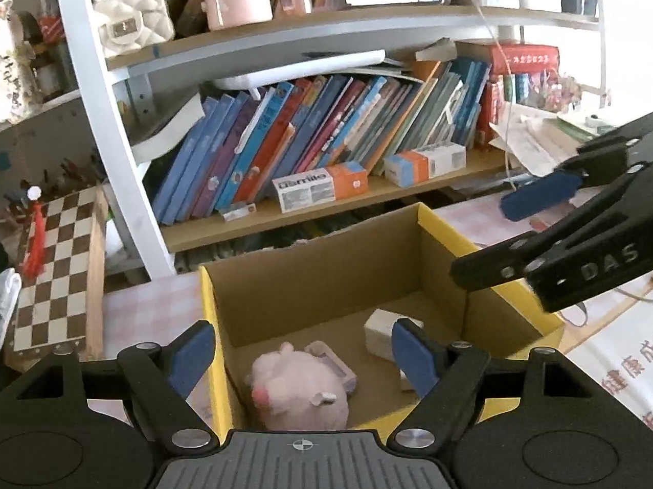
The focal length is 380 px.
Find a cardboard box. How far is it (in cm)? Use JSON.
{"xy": [421, 164], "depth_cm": 59.8}
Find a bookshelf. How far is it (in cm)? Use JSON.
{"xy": [194, 233], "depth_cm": 58.1}
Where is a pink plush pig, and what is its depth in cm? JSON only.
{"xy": [296, 392], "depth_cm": 26.5}
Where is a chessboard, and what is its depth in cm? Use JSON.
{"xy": [60, 305], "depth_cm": 40.7}
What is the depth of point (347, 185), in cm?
59.2
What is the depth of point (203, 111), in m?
0.509
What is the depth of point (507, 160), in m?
0.625
